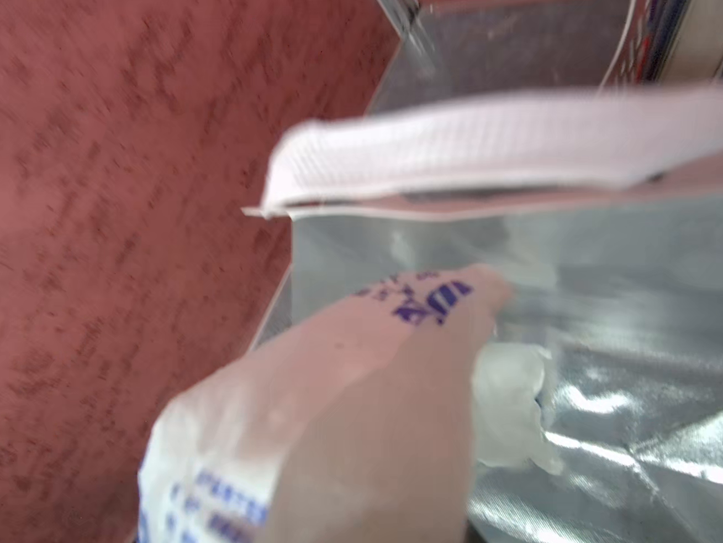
Input: Point 199,27 or point 262,114, which one's closer? Tell me briefly.
Output: Point 199,27, it seems.
Input: depth of point 523,10
Use m. No need to be exact. Tell me briefly.
Output: Close to 0.50m.
Input: Point 483,60 — depth? Use m. No need to be exact. Answer in a sentence.
Output: I'd estimate 0.51m.
Input: Tell me if point 93,471 is beyond 1m from the camera. True or false?
Output: False
Input: Camera-to-point 142,423 range? Use m. No need to be exact. Answer in a sentence.
Output: Its depth is about 0.54m.
